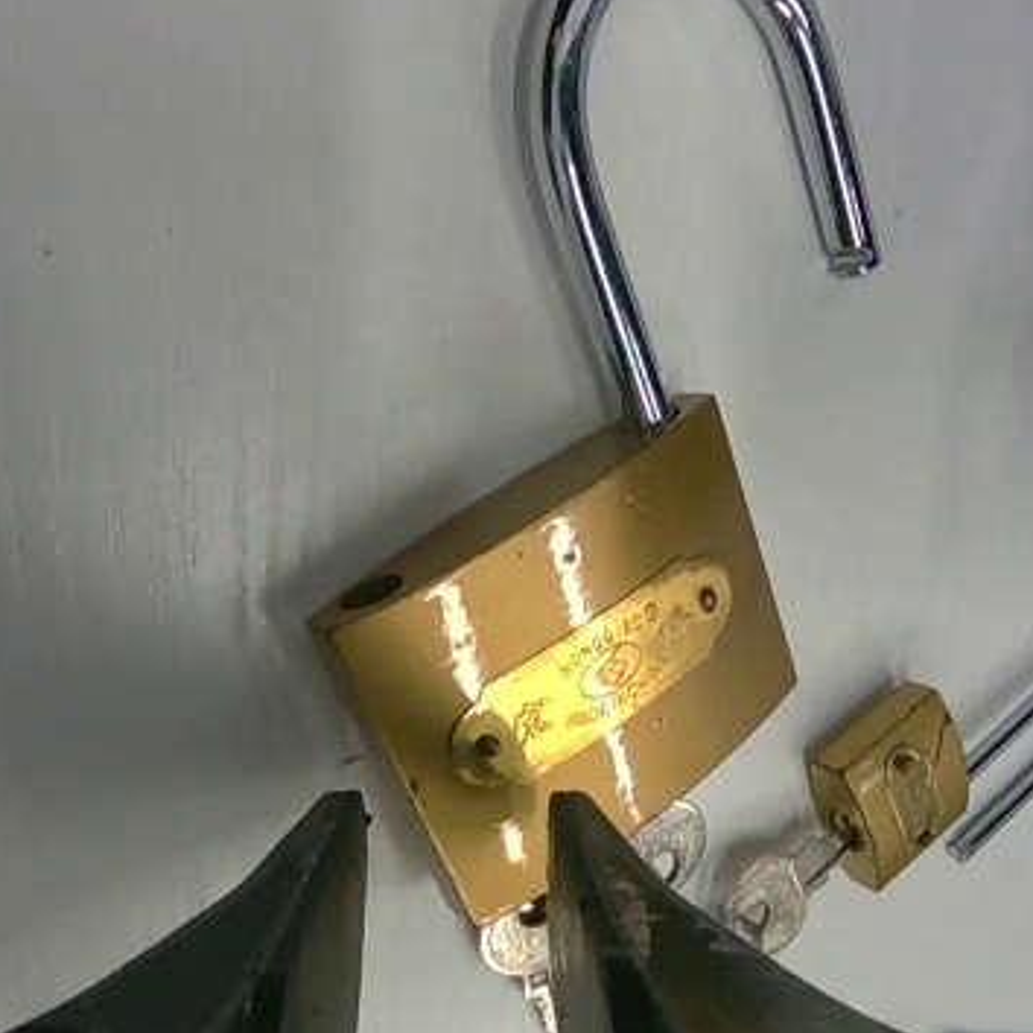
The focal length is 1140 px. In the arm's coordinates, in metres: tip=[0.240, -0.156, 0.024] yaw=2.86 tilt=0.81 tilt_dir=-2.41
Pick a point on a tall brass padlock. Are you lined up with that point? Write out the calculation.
Tall brass padlock: pixel (579, 634)
Spot straight below the gripper: (449, 814)
Gap right in the image ≈ 0.018 m
Gap up in the image ≈ 0.023 m
Image right, in the arm's axes = (cos(yaw), sin(yaw)) = (cos(2.86), sin(2.86)) = (-0.961, 0.278)
Image up, in the arm's axes = (-sin(yaw), cos(yaw)) = (-0.278, -0.961)
Move = gap right × image right + gap up × image up = 0.018 × (-0.961, 0.278) + 0.023 × (-0.278, -0.961) = (-0.024, -0.017) m
New position = tip + move = (0.240, -0.156) + (-0.024, -0.017) = (0.216, -0.173) m
Distance to move = √((-0.024)² + (-0.017)²) = 0.029 m
Lined up (within 0.02 m)? 0.029 ≥ 0.02, so no
